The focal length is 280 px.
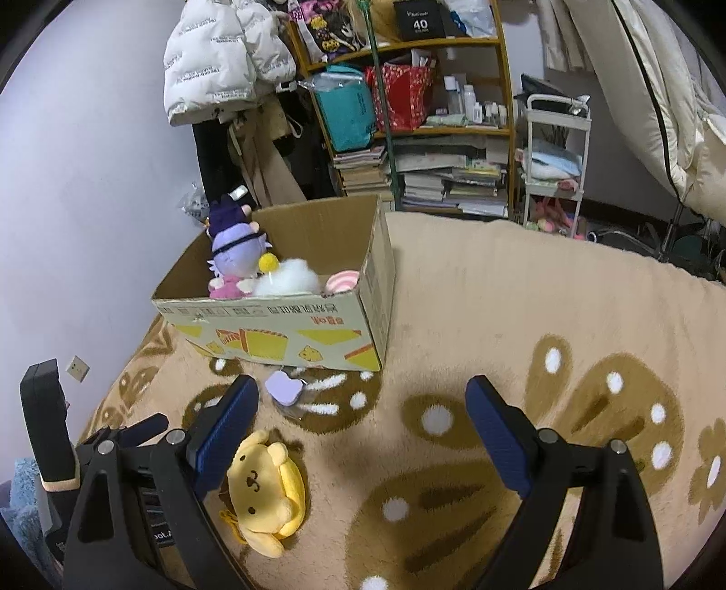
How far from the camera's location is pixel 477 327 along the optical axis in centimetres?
27.2

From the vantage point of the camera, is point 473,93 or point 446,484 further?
point 473,93

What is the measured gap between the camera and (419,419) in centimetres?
22.5

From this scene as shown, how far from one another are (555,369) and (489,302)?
0.107 meters

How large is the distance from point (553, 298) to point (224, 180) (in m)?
1.099

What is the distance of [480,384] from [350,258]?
26.8cm

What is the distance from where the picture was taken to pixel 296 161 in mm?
1053

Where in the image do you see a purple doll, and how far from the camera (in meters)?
(236, 254), 0.302 meters

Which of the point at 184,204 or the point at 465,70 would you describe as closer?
the point at 465,70

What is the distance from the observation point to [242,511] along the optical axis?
159mm

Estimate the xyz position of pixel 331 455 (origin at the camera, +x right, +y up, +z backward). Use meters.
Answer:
(-0.027, -0.137, -0.221)

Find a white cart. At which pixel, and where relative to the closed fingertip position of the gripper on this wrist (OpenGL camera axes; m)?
[556, 164], offset (0.587, 0.451, -0.491)

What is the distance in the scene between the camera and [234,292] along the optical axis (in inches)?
11.66

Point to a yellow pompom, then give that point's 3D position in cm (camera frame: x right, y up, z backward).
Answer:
(268, 263), at (-7.3, 3.0, -21.2)

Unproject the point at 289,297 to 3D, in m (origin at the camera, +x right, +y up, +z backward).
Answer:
(-0.052, 0.002, -0.197)

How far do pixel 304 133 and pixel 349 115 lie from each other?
0.299 m

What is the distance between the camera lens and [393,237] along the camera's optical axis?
0.411 m

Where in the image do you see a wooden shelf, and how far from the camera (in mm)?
(431,130), 803 mm

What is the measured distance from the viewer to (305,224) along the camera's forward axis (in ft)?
1.040

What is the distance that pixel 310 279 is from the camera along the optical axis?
0.219 meters

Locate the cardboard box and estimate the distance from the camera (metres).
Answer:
(318, 336), 0.231 metres

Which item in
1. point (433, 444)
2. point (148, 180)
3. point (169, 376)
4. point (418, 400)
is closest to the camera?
point (433, 444)
